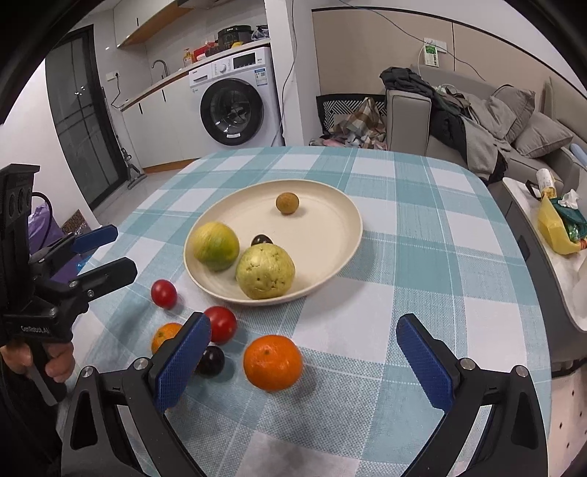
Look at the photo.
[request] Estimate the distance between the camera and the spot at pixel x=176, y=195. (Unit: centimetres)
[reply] 39.0 cm
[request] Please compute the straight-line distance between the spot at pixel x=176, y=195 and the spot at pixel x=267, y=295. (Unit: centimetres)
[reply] 35.1 cm
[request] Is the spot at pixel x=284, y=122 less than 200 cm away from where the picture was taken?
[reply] yes
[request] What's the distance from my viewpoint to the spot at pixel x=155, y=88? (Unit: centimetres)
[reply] 119.2 cm
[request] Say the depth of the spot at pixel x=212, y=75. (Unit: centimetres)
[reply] 100.0 cm
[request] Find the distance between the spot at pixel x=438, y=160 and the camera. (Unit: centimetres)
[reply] 39.0 cm
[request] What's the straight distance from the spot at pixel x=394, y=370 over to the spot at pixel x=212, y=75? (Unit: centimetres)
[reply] 162.7 cm
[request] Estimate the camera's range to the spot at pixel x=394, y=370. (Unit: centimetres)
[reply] 14.3 cm
